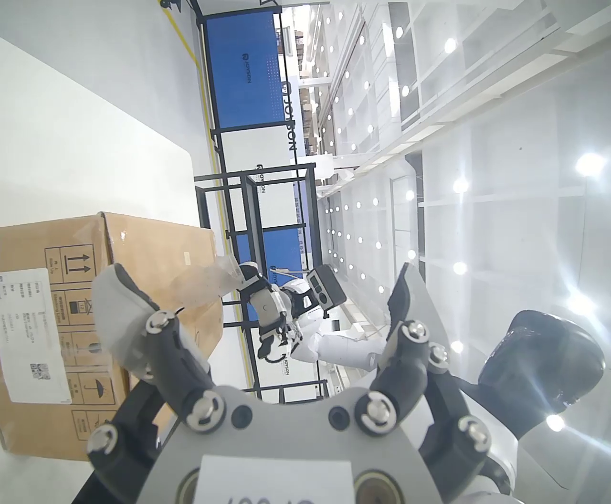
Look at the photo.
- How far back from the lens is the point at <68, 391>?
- The range from the camera to the point at <68, 391> is 0.20 m.
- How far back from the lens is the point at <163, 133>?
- The range from the camera to the point at <163, 133> is 1.83 m.
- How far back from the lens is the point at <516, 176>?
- The range from the camera to the point at <516, 176> is 2.98 m.
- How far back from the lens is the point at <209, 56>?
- The range from the camera to the point at <209, 56> is 2.87 m.
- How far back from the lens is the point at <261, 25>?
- The range from the camera to the point at <261, 25> is 2.80 m.
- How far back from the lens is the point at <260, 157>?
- The range from the camera to the point at <260, 157> is 3.19 m.
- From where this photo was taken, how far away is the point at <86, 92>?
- Relative to the camera, the point at <86, 92> sits at a depth of 0.35 m.
